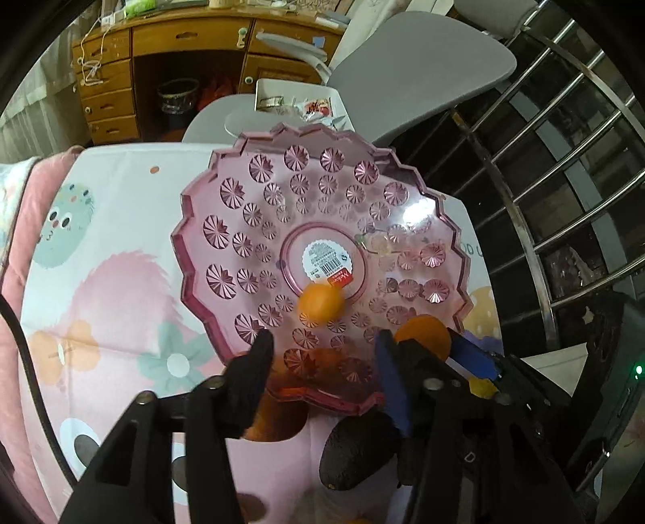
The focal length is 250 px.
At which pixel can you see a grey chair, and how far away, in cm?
[407,69], 36.7 cm

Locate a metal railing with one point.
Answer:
(543, 178)

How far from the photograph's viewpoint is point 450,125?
1.766ft

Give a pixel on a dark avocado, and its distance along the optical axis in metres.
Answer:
(359, 452), 0.148 metres

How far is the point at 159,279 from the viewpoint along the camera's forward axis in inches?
7.62

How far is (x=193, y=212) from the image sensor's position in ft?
0.530

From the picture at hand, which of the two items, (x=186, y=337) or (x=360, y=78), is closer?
(x=186, y=337)

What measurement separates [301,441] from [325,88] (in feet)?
2.669

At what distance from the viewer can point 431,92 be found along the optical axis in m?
0.320

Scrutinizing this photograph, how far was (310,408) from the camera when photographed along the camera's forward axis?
19.7cm

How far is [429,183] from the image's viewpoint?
0.652m

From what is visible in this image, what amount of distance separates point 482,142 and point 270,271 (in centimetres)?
59.9

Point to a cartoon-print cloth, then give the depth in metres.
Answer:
(113, 306), 0.168 metres

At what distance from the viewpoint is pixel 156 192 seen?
0.222 metres

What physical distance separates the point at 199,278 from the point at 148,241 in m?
0.111

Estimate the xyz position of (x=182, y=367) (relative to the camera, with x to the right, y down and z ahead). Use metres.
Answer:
(-0.117, 0.079, 0.175)

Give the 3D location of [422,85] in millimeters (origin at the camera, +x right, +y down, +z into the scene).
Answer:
(189, -352, 337)

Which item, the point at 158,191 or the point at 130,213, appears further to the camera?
the point at 158,191

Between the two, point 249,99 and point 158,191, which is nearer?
point 158,191

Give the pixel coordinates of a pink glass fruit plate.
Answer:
(250, 226)

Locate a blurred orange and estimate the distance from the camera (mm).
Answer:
[321,303], 205 mm

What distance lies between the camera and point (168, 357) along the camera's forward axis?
0.173 m

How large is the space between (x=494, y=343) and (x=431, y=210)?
0.230 metres
